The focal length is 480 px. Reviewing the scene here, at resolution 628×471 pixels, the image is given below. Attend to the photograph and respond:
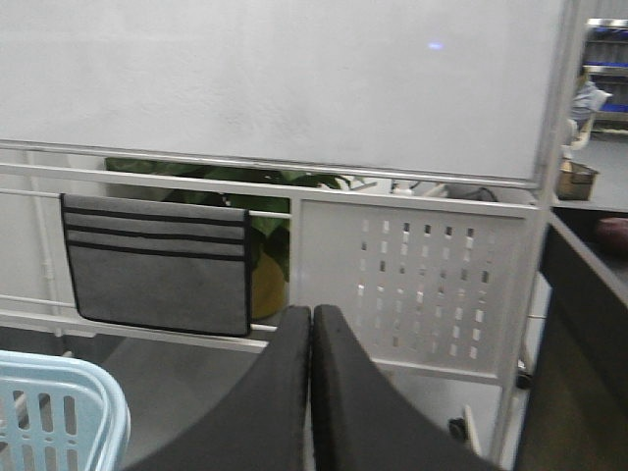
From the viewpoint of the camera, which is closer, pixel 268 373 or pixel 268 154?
pixel 268 373

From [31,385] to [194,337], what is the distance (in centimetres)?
74.3

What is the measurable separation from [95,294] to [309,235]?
503 mm

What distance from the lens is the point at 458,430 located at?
4.462ft

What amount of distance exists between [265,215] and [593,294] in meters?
0.57

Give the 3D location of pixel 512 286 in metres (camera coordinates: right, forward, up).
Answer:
(0.383, 0.925, -0.125)

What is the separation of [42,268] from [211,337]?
0.73 metres

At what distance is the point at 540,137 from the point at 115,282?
887mm

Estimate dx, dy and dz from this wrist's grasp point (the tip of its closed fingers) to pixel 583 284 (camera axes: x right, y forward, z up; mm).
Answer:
(406, 608, -65)

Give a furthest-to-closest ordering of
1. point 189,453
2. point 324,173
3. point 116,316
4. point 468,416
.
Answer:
1. point 468,416
2. point 116,316
3. point 324,173
4. point 189,453

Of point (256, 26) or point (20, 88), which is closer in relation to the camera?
point (256, 26)

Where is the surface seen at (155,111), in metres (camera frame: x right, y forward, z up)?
(-0.294, 0.923, 0.207)

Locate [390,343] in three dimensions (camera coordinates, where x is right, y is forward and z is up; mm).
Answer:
(165, 1014, -258)

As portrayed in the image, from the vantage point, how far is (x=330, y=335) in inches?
3.90

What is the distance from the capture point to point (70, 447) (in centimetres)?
37.3

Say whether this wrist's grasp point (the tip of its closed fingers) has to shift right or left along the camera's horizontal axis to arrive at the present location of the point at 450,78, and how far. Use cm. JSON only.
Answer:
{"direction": "right", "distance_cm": 23.7}

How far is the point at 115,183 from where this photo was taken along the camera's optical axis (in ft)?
3.56

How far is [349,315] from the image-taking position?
3.304ft

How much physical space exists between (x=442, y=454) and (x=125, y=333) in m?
1.14

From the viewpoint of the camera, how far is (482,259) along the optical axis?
920mm

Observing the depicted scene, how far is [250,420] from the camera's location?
2.75 inches

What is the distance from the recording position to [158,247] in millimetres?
1005

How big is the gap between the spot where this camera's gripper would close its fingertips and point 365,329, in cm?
92.0

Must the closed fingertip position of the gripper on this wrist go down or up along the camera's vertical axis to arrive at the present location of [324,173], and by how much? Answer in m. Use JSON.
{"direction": "up", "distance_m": 0.118}

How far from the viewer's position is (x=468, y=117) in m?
0.84

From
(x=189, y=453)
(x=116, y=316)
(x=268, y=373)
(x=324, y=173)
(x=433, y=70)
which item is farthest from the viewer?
(x=116, y=316)

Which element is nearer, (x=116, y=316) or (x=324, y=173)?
(x=324, y=173)
